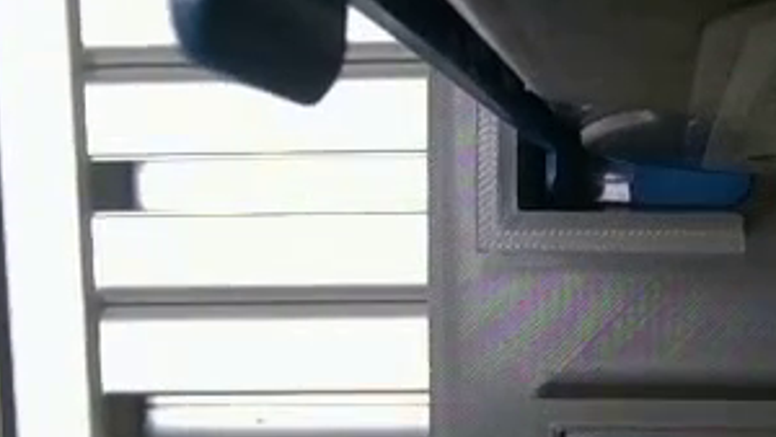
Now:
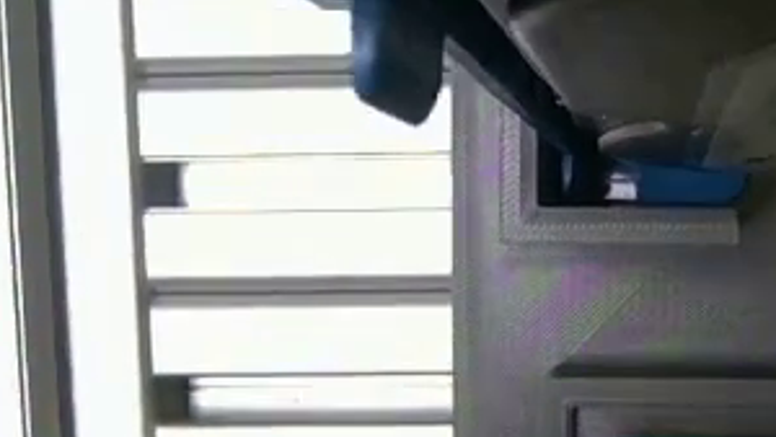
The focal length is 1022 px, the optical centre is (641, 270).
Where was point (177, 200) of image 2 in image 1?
[130, 202]
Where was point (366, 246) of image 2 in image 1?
[334, 252]
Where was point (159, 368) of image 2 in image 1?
[109, 385]
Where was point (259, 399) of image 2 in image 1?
[220, 418]
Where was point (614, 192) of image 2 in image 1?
[606, 194]
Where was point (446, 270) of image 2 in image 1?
[421, 279]
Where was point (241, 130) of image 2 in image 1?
[199, 125]
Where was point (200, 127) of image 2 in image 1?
[155, 123]
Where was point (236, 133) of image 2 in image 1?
[193, 128]
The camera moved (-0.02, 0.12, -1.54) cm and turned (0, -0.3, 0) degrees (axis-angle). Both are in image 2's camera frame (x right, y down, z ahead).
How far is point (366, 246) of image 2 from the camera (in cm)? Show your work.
In image 1: (334, 252)
Lens distortion: small
Corrected for the turn = (334, 252) rotated by (0, 0.3, 0) degrees = (340, 252)
Disparity in x = 340 - 366 = -26 px
Pixels from centre = 340 - 641 = -301 px
Depth = (focal length × move right - pixels from centre × move ahead) / disparity = (1022 × (-0.02) - (-301) × (-1.54)) / (-26) = (-20.44 - 463.54) / (-26) = -483.98 / (-26) = 18.6 cm
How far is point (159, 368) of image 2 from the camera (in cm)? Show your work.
In image 1: (109, 385)
Lens distortion: small
Corrected for the turn = (109, 385) rotated by (0, 0.3, 0) degrees = (116, 385)
Disparity in x = 116 - 159 = -43 px
Pixels from centre = 116 - 641 = -525 px
Depth = (focal length × move right - pixels from centre × move ahead) / disparity = (1022 × (-0.02) - (-525) × (-1.54)) / (-43) = (-20.44 - 808.5) / (-43) = -828.94 / (-43) = 19.3 cm
